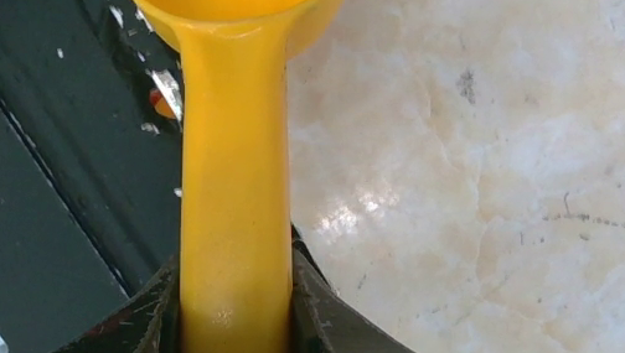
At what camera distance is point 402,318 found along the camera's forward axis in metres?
0.214

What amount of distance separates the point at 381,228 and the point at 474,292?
4.6cm

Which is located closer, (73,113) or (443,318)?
(73,113)

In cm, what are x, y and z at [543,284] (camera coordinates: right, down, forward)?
(8.9, 4.2, 21.6)

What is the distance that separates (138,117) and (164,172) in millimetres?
22

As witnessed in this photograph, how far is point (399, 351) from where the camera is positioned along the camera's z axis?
0.084 metres

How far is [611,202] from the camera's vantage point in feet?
0.695

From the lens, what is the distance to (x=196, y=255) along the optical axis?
0.101m

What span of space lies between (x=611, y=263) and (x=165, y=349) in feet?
0.631

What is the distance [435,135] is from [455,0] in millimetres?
47

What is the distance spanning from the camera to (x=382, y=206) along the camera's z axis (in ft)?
0.667

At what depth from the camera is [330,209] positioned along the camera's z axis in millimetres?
201

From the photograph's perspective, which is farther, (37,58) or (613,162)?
(613,162)

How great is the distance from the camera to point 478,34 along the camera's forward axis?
193 millimetres

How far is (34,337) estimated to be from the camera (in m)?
0.194

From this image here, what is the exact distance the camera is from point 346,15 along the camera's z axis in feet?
0.615

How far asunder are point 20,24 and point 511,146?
179 millimetres

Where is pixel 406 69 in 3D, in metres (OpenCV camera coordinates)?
(0.032, -0.037, 0.193)

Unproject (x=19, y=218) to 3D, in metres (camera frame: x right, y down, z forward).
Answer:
(-0.107, 0.015, 0.184)

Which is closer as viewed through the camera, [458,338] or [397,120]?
[397,120]

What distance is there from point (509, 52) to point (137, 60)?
13.0 centimetres
